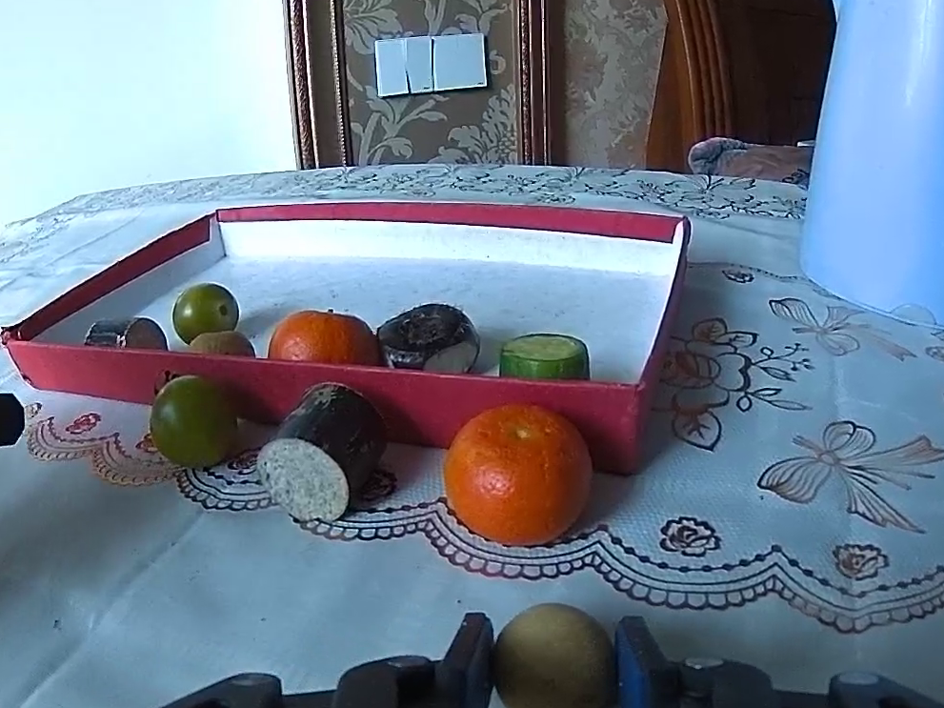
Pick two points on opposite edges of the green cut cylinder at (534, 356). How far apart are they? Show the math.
Physical size ≈ 3.0 cm
Edge pixels: (499, 356), (588, 356)
Apparent size = 588 - 499 = 89 px
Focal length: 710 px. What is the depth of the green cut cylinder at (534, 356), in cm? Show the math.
Distance from the camera = focal length * physical size / apparent size = 710 * 3.0 / 89 = 23.9 cm
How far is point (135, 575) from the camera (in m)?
0.19
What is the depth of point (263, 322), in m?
0.35
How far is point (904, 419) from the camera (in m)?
0.26
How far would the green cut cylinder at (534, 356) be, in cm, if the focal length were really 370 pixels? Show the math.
Distance from the camera = focal length * physical size / apparent size = 370 * 3.0 / 89 = 12.5 cm
